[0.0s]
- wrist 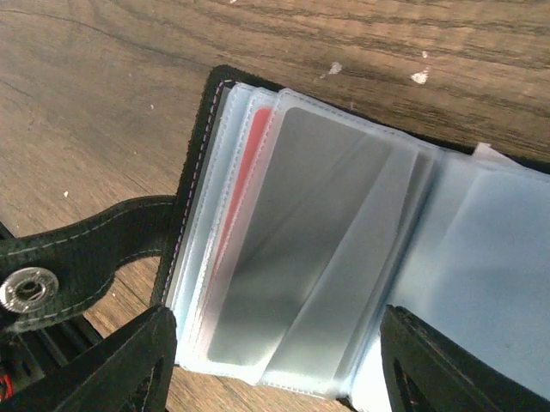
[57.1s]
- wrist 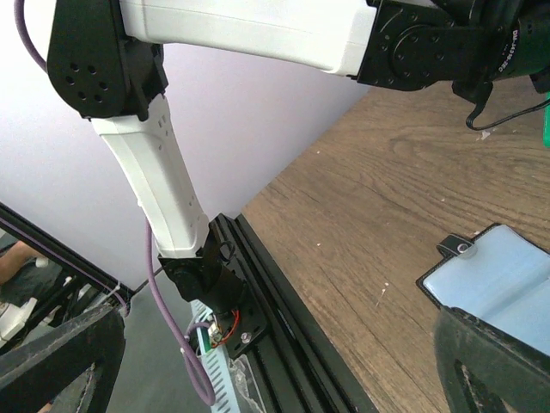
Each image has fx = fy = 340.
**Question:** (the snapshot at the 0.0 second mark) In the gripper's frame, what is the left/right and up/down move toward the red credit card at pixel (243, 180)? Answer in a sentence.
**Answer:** It needs 10 millimeters left and 38 millimeters up.

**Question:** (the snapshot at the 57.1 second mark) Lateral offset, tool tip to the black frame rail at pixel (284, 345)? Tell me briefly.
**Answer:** Should be 9 millimeters right.

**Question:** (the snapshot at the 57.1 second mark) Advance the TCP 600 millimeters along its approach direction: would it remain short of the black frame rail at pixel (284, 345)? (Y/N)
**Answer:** N.

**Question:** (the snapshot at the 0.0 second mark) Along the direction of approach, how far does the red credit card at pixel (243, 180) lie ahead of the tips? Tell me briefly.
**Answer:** The red credit card at pixel (243, 180): 16 millimeters.

